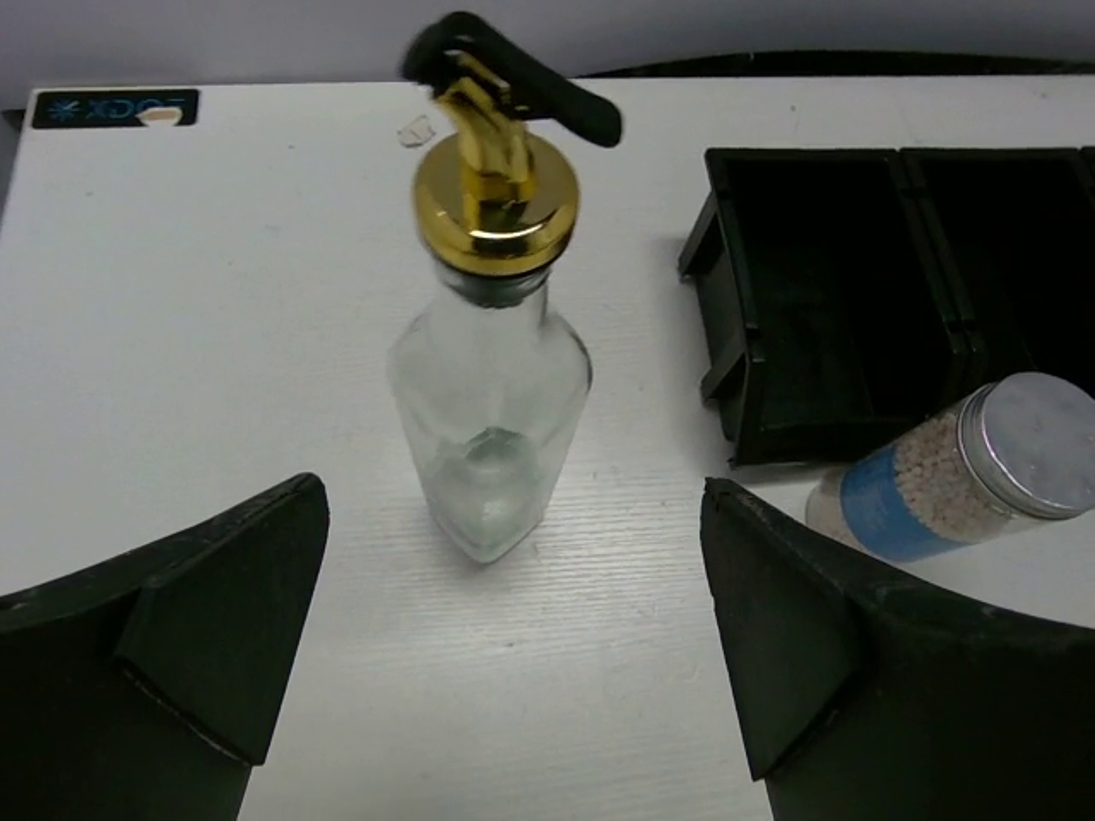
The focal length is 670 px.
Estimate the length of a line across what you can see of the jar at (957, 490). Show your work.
Physical size ~ 5.8 cm
Endpoints: (937, 414), (972, 543)
Size in the image = sqrt((972 - 937)**2 + (543 - 414)**2) = 134 px
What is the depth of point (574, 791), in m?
0.330
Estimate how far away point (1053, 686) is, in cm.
4.8
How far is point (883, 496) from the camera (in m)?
0.317
